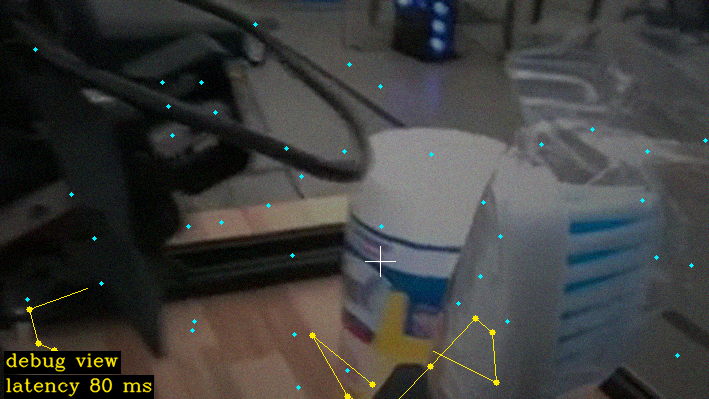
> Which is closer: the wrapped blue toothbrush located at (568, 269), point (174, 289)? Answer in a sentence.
For the wrapped blue toothbrush located at (568, 269) versus point (174, 289), closer to the camera is the wrapped blue toothbrush located at (568, 269).
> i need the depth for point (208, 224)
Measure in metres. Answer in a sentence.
The camera sees point (208, 224) at a depth of 0.785 m.
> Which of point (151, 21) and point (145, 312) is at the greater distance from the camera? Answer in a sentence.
Of the two, point (151, 21) and point (145, 312), the farther is point (151, 21).
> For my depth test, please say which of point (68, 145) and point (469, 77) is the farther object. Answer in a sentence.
Of point (68, 145) and point (469, 77), the one with the larger depth is point (469, 77).
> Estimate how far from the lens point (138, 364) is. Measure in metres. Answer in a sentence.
As far as I can tell, point (138, 364) is 0.574 m from the camera.
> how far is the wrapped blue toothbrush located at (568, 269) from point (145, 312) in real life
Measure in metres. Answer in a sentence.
The estimated distance from the wrapped blue toothbrush located at (568, 269) to point (145, 312) is 0.167 m.
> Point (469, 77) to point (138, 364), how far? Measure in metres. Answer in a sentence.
Taking depth into account, point (469, 77) and point (138, 364) are 4.553 m apart.
